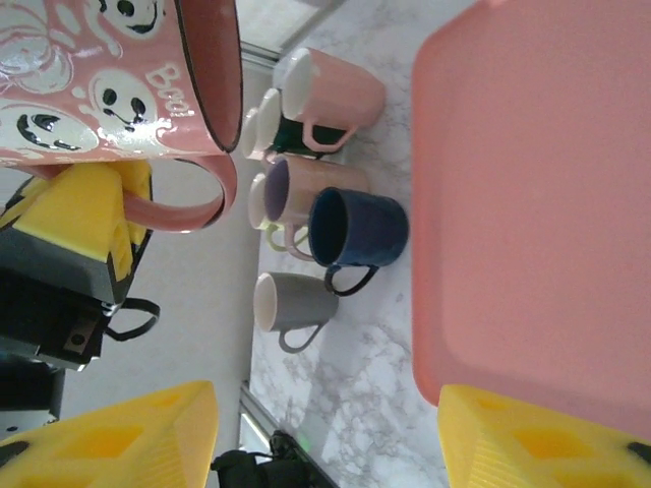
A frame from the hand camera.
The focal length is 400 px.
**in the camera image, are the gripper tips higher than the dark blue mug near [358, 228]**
no

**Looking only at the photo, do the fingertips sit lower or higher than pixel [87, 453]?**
higher

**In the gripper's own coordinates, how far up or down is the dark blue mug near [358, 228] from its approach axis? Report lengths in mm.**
down by 81 millimeters

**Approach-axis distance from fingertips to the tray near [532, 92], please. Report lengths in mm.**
approximately 282 millimeters

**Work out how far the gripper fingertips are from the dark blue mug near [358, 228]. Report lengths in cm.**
approximately 32.4 centimeters

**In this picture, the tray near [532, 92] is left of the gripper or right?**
right

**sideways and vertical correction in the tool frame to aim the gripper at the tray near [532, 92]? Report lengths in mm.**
right by 166 millimeters, up by 52 millimeters

